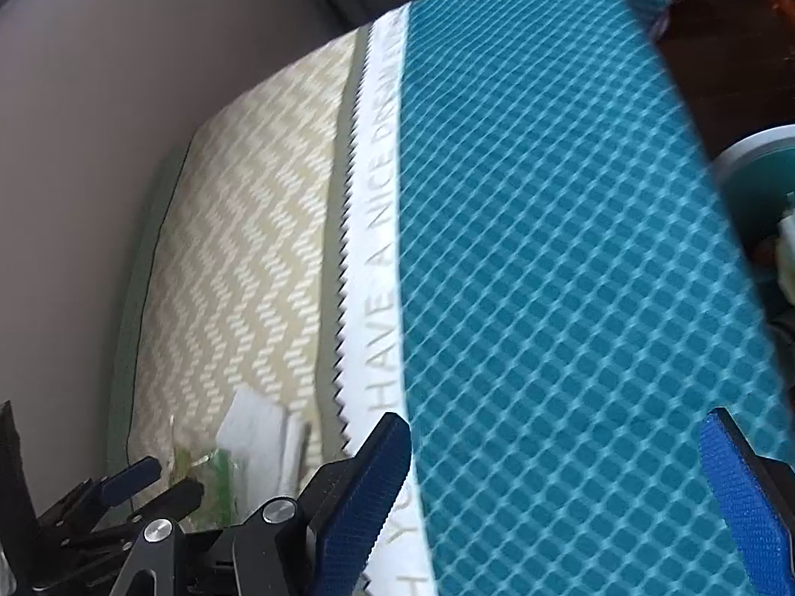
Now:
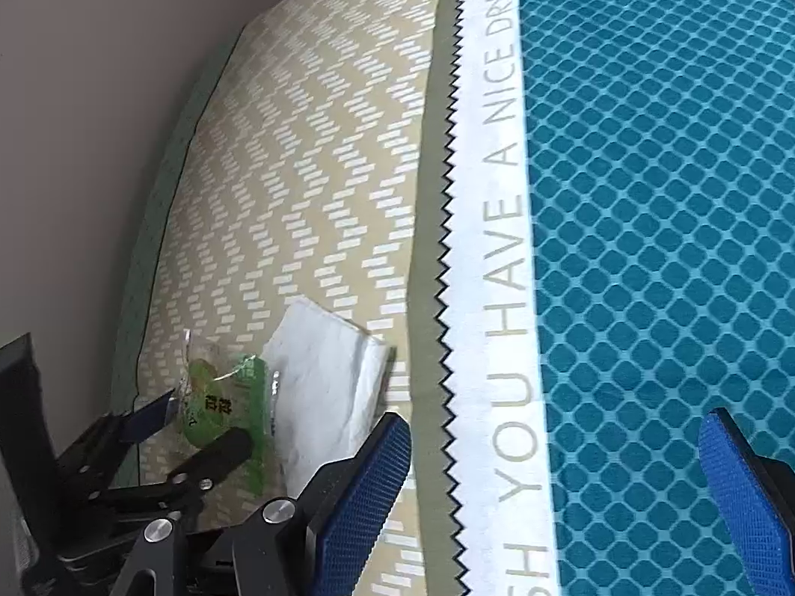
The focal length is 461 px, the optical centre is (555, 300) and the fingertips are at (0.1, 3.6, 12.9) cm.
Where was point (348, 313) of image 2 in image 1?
[276, 396]
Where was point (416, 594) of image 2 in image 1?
out of view
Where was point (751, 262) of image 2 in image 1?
[575, 329]
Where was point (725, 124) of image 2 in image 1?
[562, 199]
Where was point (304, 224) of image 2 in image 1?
[243, 323]
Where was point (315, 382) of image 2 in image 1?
[256, 453]
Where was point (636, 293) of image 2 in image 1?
[477, 367]
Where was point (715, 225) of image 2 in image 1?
[544, 299]
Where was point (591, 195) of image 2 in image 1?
[446, 283]
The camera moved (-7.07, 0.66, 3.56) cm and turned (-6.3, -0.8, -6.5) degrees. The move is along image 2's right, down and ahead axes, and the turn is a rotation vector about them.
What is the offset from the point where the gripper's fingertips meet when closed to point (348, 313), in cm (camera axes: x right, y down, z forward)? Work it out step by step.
In image 1: (276, 396)
Lens distortion: too large to triangulate
Estimated depth ≈ 22.0 cm
Right of the camera ≈ -10.6 cm
Down from the camera ≈ 0.7 cm
From the fingertips = (right, down, depth) - fingertips = (-10.6, 0.7, 22.0) - (0.1, 3.6, 12.9) = (-10.7, -2.9, 9.1) cm
Would the fingertips close on that exact spot? no
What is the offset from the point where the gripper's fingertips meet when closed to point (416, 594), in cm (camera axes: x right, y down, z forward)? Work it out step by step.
In image 1: out of view, so can't triangulate
Estimated depth ≈ 17.3 cm
Right of the camera ≈ -6.3 cm
Down from the camera ≈ 13.5 cm
From the fingertips = (right, down, depth) - fingertips = (-6.3, 13.5, 17.3) - (0.1, 3.6, 12.9) = (-6.4, 9.9, 4.4) cm
Would the fingertips close on that exact spot? no
